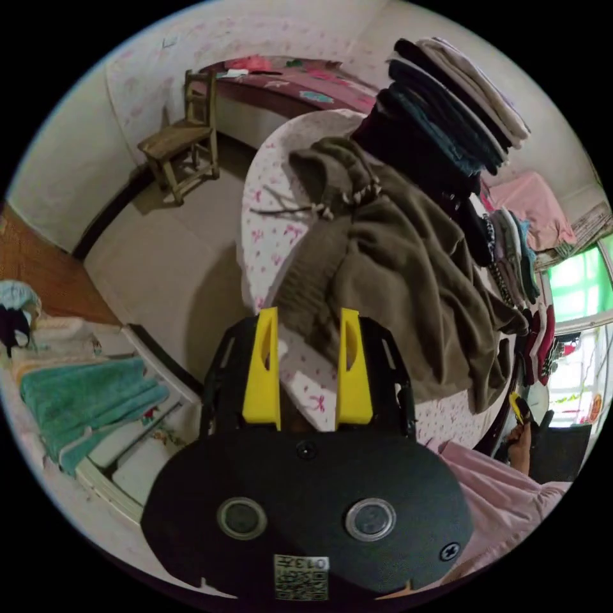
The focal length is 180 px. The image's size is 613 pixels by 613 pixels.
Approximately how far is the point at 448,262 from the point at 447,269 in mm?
17

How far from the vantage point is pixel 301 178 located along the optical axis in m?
0.335

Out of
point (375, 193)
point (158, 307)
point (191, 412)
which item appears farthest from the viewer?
point (158, 307)

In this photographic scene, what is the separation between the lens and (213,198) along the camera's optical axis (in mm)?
1254

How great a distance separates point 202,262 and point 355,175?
49.68 inches

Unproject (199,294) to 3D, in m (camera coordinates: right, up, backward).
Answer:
(-0.788, 0.120, -1.143)

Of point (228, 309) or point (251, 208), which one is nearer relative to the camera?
point (251, 208)

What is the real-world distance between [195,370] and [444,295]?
1.409m

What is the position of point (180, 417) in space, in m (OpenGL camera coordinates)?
(-0.548, -0.452, -0.564)

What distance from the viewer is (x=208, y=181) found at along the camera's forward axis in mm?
1257

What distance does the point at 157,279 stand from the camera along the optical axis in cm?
105.5

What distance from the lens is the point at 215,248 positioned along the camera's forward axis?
1214 millimetres

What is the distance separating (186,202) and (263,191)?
1508 millimetres

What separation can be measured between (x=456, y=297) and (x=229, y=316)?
125.2 centimetres

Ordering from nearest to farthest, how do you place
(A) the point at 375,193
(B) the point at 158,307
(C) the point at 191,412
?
1. (A) the point at 375,193
2. (C) the point at 191,412
3. (B) the point at 158,307

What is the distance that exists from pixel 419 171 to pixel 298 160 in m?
0.416

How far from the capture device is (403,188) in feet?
0.972

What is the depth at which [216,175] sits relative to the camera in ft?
4.098

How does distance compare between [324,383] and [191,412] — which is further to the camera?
[191,412]

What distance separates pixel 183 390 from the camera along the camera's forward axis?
2.430 feet

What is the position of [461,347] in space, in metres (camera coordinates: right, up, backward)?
(0.418, -0.097, -0.379)

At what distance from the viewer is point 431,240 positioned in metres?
0.319

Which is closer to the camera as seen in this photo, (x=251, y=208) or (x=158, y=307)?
(x=251, y=208)
